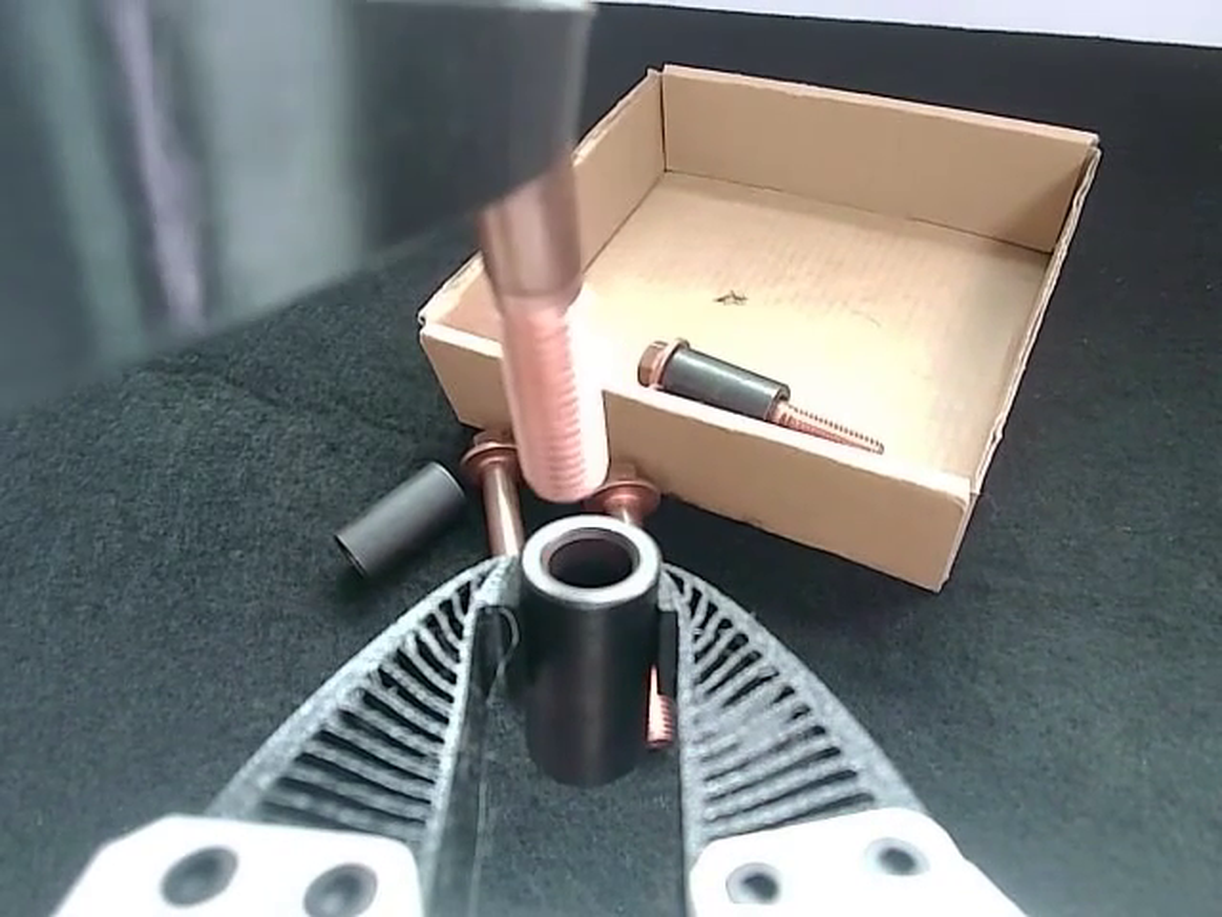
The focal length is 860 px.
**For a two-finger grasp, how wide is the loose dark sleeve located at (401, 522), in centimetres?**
about 1.8 centimetres

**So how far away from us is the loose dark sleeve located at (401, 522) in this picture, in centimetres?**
about 25.2 centimetres

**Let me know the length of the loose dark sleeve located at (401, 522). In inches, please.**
about 1.5 inches

